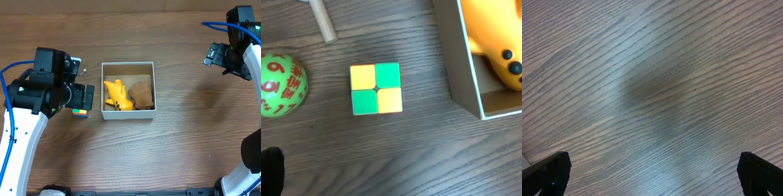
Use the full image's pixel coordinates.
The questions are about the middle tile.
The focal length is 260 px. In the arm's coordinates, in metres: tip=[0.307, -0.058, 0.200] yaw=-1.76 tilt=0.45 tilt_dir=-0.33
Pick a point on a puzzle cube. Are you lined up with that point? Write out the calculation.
Puzzle cube: at (376, 88)
Going straight down, the gripper lands at: (399, 101)
Error right in the picture ≈ -0.023 m
Error up in the picture ≈ 0.013 m
Picture right, in the arm's axes = (cos(yaw), sin(yaw)) = (cos(-1.76), sin(-1.76)) = (-0.188, -0.982)
Picture up, in the arm's axes = (-sin(yaw), cos(yaw)) = (0.982, -0.188)
Move = error right · picture right + error up · picture up = -0.023 · (-0.188, -0.982) + 0.013 · (0.982, -0.188) = (0.017, 0.020) m
Goal = tip + move = (0.307, -0.058) + (0.017, 0.020) = (0.324, -0.038) m
Length of the move = √(0.017² + 0.020²) = 0.026 m
Lined up (within 0.02 m)? 0.026 ≥ 0.02, so no
